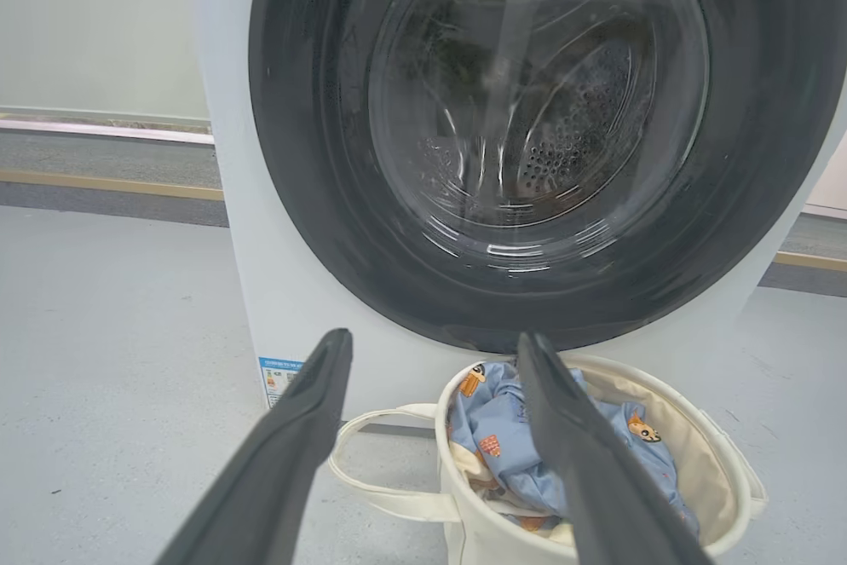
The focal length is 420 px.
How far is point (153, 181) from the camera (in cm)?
127.3
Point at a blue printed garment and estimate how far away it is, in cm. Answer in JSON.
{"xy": [486, 420], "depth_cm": 42.9}
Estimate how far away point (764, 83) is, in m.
0.334
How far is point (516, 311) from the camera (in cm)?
47.3
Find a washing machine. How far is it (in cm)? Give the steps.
Pixel: (516, 164)
Edge pixels: (227, 209), (799, 209)
Apparent size = 799 - 227 = 572 px
Actual size ≈ 60.8 cm
Distance from the camera = focal length · actual size / apparent size = 420 · 60.8 / 572 = 44.6 cm
